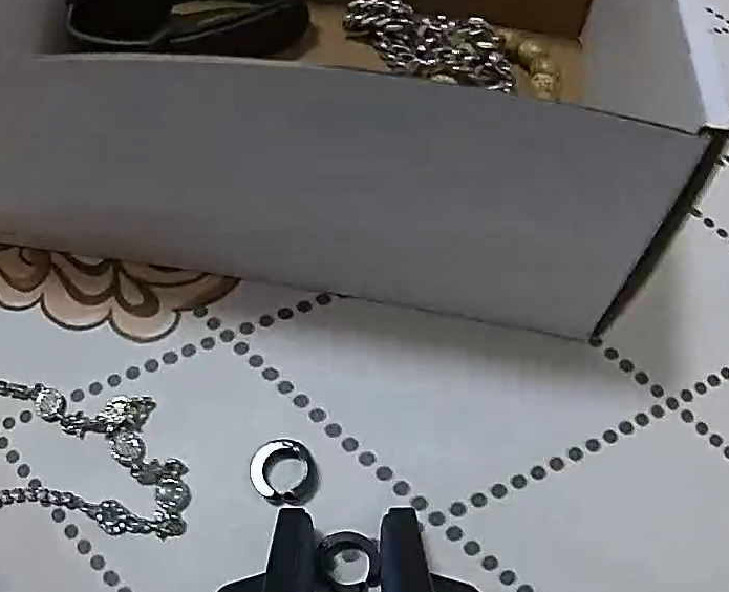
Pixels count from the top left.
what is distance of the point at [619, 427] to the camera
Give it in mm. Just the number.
137

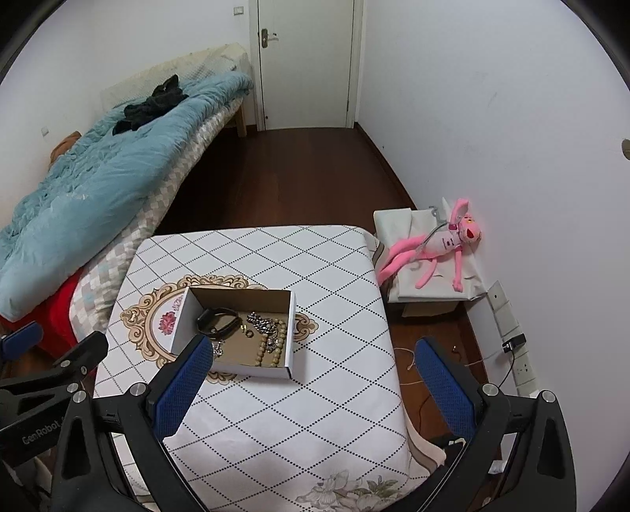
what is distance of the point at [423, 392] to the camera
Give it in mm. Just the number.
700

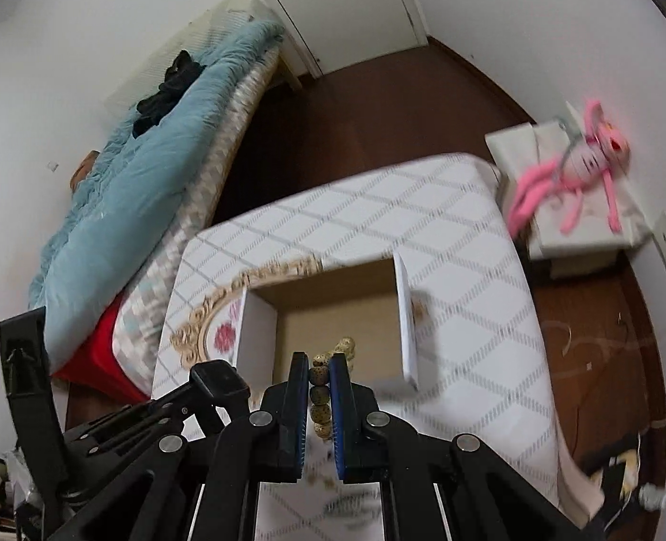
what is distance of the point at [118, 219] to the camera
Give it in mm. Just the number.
503

